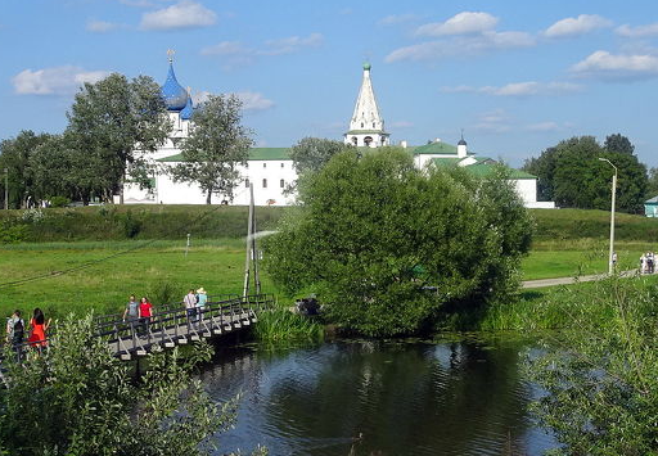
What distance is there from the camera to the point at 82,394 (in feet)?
46.3

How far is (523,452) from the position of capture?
937 inches

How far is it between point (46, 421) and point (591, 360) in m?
11.1

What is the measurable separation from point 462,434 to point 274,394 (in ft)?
24.7

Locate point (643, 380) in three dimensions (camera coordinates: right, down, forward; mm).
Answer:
(5928, 2887, 17864)

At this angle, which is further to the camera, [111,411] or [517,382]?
[517,382]

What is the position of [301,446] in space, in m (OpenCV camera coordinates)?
(-0.71, 5.66, 24.86)

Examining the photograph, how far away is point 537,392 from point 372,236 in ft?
45.8

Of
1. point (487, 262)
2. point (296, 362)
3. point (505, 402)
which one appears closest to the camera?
point (505, 402)

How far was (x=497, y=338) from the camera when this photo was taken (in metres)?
42.3

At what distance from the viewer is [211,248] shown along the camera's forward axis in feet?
263

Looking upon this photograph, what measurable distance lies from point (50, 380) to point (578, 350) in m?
11.2

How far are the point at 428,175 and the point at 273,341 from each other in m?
12.0

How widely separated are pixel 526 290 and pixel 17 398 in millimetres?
41502

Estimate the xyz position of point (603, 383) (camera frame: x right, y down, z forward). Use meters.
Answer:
(5.64, 3.20, 19.47)

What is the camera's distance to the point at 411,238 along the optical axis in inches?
1700

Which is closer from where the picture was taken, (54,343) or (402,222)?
(54,343)

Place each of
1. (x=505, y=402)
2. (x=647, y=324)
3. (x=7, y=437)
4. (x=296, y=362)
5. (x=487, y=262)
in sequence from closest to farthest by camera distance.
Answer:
1. (x=7, y=437)
2. (x=647, y=324)
3. (x=505, y=402)
4. (x=296, y=362)
5. (x=487, y=262)

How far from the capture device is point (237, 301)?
144 feet

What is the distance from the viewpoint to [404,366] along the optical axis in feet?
119

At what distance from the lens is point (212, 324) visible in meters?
38.7

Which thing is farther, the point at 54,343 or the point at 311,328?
the point at 311,328

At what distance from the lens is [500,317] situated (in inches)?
1767
